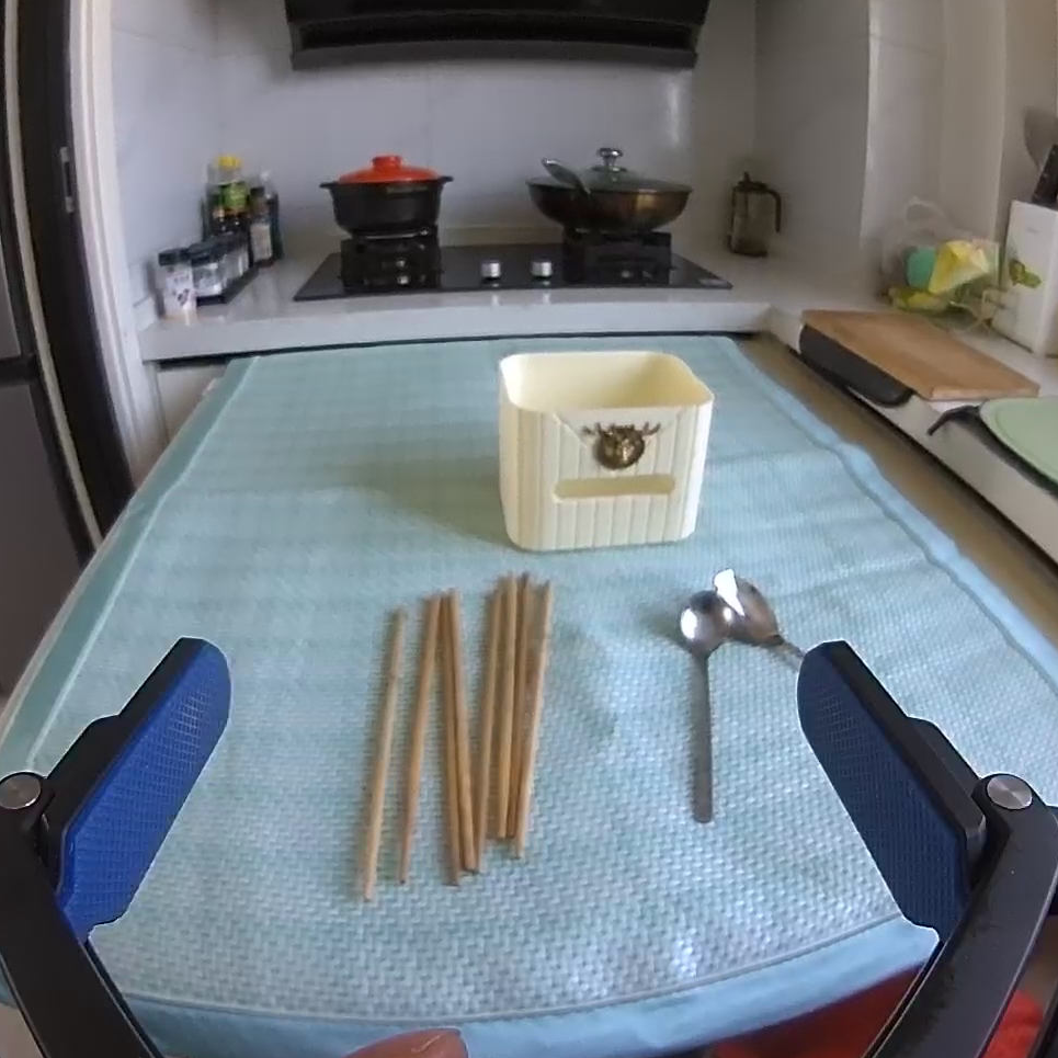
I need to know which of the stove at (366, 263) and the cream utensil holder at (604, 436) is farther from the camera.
Farther: the stove
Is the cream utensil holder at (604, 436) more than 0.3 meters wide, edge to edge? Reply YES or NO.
NO.
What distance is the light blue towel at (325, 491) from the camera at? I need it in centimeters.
Maybe 63.2 centimeters.
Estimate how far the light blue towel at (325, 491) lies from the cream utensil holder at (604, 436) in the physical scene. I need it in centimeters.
approx 28.6 centimeters
